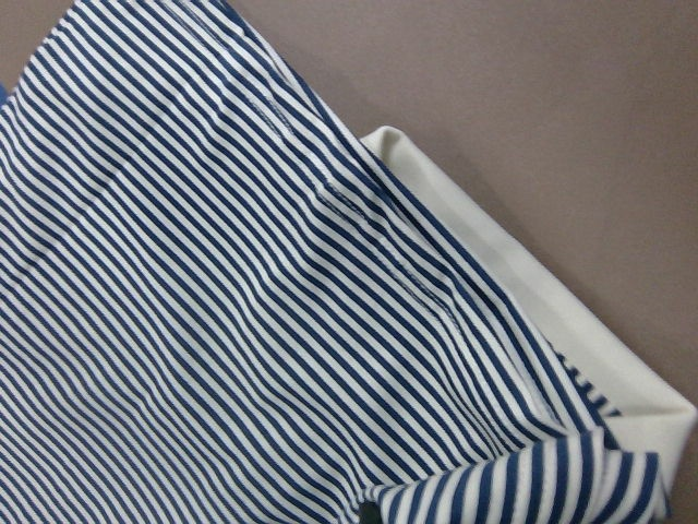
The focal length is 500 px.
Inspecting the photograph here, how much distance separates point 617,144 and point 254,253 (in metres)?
0.165

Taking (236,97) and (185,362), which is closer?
(236,97)

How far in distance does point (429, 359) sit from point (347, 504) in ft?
0.263

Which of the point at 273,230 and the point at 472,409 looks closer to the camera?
the point at 472,409

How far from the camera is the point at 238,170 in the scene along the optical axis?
24.0 cm

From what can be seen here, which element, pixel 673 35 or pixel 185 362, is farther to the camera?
pixel 185 362

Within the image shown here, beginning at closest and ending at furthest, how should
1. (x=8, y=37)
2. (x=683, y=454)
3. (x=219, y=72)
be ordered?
(x=683, y=454) → (x=219, y=72) → (x=8, y=37)

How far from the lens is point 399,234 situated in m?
0.220

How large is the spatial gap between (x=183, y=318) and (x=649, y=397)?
21.1 cm

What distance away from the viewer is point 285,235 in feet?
0.769

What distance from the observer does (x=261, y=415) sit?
248 mm

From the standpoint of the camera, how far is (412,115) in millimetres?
222

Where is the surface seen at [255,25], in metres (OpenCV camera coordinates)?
(-0.045, -0.111, 0.238)

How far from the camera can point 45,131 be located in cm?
25.9

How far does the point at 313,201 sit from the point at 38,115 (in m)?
0.157

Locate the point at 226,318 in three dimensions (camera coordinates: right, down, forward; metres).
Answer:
(-0.061, 0.029, 0.249)

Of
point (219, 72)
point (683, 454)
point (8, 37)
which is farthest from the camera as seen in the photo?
point (8, 37)

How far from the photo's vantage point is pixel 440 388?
0.730 ft

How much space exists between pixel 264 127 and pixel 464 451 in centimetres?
16.9

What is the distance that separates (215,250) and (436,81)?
13.0 centimetres

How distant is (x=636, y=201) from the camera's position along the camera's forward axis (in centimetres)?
20.4

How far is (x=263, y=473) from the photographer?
0.805ft

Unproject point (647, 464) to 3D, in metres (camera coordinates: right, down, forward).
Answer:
(0.104, 0.071, 0.176)
